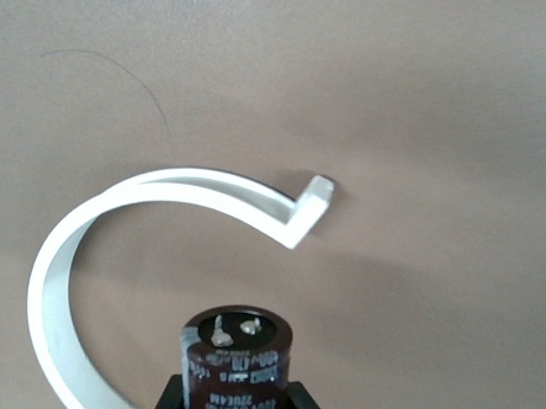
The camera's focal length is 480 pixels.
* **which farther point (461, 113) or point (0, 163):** point (0, 163)
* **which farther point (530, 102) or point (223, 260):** point (223, 260)
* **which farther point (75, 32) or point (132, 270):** point (132, 270)
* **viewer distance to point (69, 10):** 7.9 inches
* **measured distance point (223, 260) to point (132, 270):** 1.9 inches
